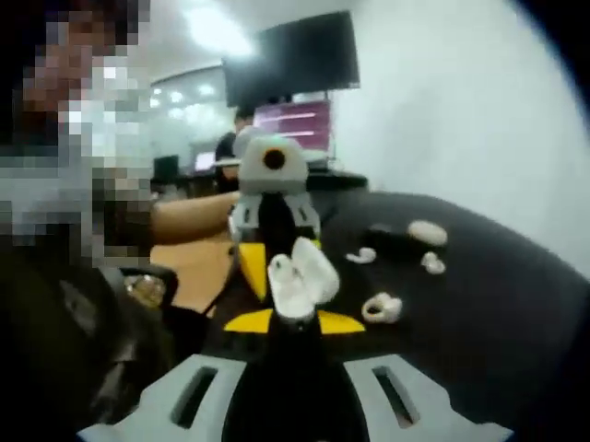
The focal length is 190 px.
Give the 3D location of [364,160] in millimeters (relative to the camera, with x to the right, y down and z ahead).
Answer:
(523, -463, 1352)

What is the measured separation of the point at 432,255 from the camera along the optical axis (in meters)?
0.179

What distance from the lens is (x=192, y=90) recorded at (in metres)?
2.004

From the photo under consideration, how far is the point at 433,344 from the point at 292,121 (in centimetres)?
82.4

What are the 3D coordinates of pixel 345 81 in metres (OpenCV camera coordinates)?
(0.174, -0.489, 0.532)

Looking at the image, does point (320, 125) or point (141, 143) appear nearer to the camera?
point (320, 125)

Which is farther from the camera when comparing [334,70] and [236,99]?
[236,99]

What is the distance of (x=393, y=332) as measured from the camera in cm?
10.6

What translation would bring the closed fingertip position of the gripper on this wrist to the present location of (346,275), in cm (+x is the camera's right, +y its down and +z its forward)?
(3.8, -0.3, 5.2)

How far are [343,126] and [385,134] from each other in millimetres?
744

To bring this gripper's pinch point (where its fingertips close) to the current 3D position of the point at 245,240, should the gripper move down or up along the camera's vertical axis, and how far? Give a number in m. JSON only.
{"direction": "up", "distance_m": 0.040}

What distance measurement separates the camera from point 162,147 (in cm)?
213.6

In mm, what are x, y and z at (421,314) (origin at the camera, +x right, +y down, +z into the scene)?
(100, 73, 118)

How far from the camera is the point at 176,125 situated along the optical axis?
2111mm

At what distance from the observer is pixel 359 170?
144.6 centimetres

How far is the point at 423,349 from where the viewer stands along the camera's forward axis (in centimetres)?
8.6

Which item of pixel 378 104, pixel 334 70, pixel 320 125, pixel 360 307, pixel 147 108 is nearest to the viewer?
pixel 360 307

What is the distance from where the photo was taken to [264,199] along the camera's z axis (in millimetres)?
218

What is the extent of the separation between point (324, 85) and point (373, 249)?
2.089 ft

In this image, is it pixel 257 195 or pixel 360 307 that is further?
pixel 257 195

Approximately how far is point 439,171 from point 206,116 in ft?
8.759

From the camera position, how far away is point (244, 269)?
147mm

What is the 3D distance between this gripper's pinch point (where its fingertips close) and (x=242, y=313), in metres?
0.051

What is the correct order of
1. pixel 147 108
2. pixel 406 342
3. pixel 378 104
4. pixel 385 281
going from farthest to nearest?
pixel 147 108 > pixel 378 104 > pixel 385 281 > pixel 406 342

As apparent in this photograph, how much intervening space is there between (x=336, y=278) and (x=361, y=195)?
0.546 metres

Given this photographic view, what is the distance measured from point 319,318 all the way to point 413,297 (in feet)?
0.322

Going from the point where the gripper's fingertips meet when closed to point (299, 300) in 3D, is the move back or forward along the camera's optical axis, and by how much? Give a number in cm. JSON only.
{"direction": "back", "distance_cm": 2.0}
